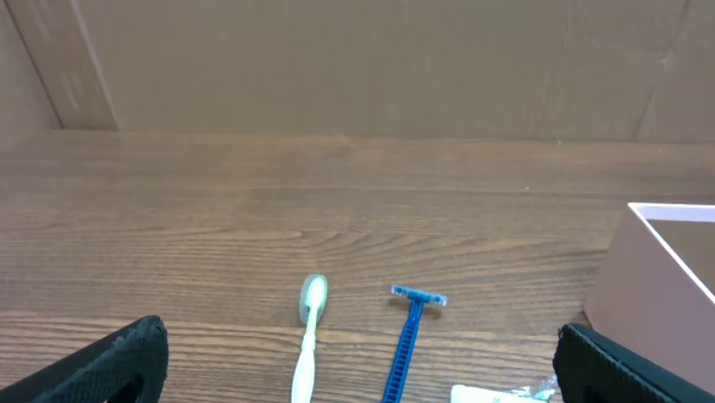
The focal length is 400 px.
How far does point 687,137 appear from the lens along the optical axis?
0.58 m

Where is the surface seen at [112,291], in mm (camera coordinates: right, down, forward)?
(-207, 76, 339)

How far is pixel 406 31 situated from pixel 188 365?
1.518ft

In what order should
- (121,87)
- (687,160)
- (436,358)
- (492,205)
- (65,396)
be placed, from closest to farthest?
1. (65,396)
2. (436,358)
3. (492,205)
4. (687,160)
5. (121,87)

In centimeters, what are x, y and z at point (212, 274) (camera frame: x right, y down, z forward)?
(-12.9, 6.5, 35.6)

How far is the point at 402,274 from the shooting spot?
0.35m

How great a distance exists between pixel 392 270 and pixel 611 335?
173 mm

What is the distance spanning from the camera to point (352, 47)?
54.4 centimetres

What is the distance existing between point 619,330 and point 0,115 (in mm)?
773

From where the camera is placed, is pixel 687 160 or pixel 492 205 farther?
pixel 687 160

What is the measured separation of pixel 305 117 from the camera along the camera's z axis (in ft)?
1.98

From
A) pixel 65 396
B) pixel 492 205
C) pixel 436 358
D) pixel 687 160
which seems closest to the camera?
pixel 65 396

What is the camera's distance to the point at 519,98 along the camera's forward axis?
56.7 centimetres

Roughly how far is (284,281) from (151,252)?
14.0cm

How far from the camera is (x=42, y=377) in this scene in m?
0.07

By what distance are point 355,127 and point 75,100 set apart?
0.44 meters

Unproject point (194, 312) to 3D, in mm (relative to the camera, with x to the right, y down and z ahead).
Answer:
(-130, 88, 319)

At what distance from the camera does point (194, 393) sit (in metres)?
0.26

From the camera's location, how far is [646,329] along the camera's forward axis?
0.802 ft

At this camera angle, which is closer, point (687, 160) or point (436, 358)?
point (436, 358)

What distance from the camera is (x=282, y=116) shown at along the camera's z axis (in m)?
0.61

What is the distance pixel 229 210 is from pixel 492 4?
1.368 feet

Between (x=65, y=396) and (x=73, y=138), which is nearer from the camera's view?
(x=65, y=396)
